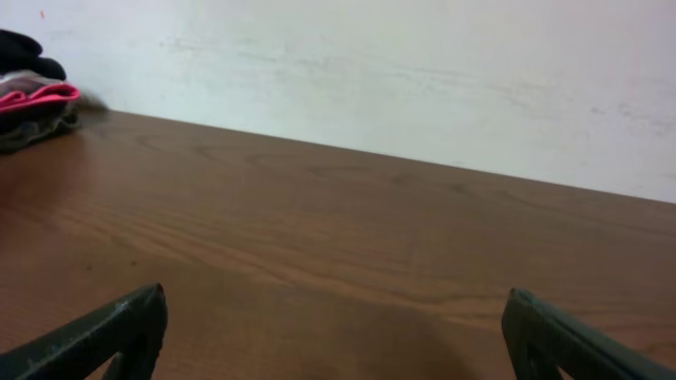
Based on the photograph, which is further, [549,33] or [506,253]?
[549,33]

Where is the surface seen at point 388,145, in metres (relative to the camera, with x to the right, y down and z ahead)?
(0.094, -0.077, 0.607)

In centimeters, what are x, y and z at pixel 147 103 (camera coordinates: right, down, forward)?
(-37.1, -16.7, 67.3)

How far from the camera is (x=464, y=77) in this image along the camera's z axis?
53.1 cm

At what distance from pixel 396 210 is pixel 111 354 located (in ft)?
1.354

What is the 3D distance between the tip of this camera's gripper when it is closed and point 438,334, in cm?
23.8

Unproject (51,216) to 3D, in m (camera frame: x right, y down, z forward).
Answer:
(-0.323, 0.032, 0.386)

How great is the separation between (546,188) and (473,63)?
23.7 centimetres

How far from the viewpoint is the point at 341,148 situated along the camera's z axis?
2.053 feet

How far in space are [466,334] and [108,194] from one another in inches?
17.40

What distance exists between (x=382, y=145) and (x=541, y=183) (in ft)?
0.898

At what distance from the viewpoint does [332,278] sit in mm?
342

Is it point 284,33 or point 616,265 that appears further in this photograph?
point 284,33

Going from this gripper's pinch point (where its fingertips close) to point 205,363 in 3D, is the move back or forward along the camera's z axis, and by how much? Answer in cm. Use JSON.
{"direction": "forward", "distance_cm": 15.9}

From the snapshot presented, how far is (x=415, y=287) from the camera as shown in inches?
13.40

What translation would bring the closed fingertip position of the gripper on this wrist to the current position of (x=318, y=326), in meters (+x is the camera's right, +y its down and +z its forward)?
(-0.014, 0.083, 0.196)

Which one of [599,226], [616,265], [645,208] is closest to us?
[616,265]

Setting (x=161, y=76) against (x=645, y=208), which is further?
(x=161, y=76)

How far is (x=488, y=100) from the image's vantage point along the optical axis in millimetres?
539

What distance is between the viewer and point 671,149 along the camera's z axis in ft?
1.689

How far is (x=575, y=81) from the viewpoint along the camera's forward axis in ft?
1.645

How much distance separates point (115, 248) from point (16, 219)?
0.133 meters

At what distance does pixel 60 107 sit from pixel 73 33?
0.178 meters

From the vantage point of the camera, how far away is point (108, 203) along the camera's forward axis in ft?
1.369

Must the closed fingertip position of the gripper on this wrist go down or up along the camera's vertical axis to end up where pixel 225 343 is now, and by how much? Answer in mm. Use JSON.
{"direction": "down", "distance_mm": 88}

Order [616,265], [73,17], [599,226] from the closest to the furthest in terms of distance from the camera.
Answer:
1. [616,265]
2. [599,226]
3. [73,17]

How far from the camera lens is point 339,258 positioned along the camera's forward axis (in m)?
0.370
